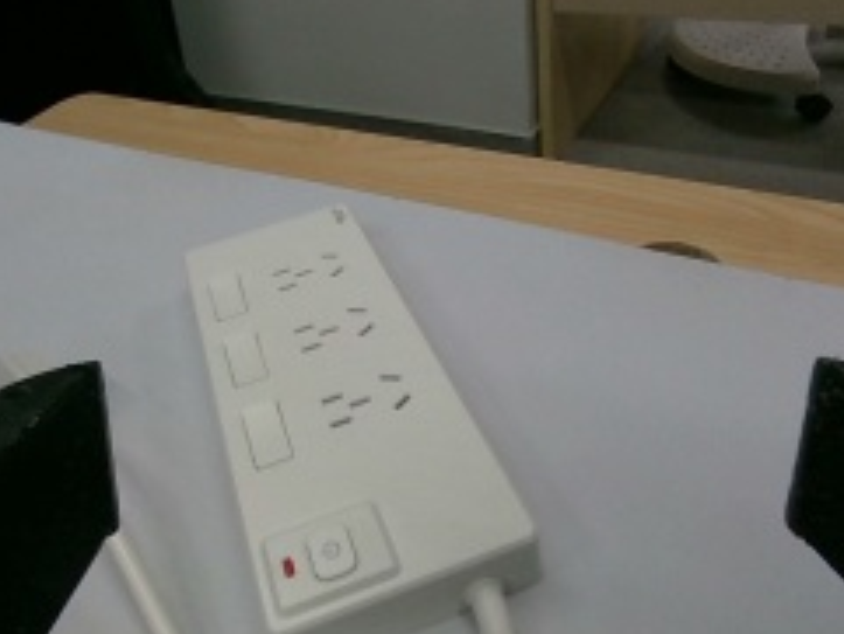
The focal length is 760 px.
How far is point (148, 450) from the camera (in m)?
0.312
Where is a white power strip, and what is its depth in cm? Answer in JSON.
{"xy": [383, 509], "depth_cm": 24.3}
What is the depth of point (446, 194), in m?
0.463
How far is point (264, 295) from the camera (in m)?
0.337
